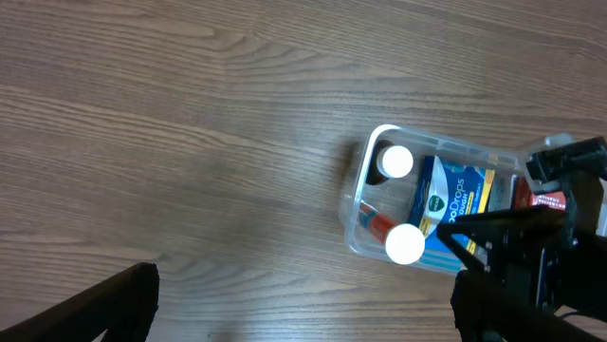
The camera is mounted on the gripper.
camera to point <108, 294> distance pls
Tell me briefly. It's 7.2 cm away.
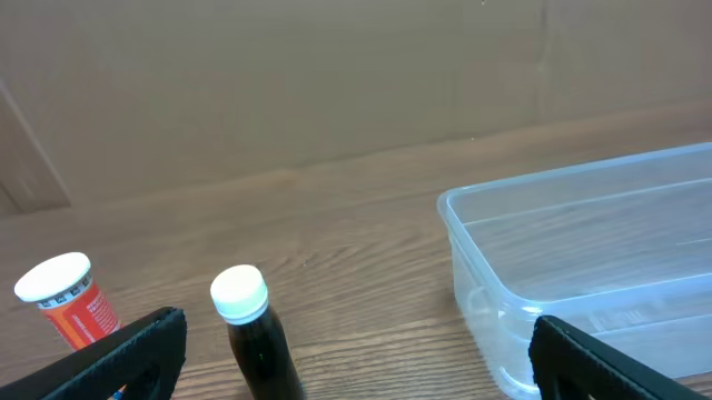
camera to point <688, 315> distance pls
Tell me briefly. It's 22.6 cm away.
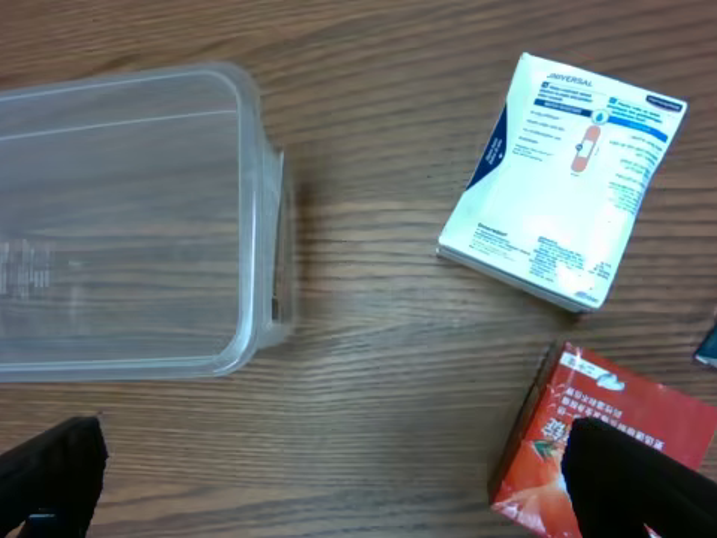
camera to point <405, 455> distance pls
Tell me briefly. It's 26.7 cm away.
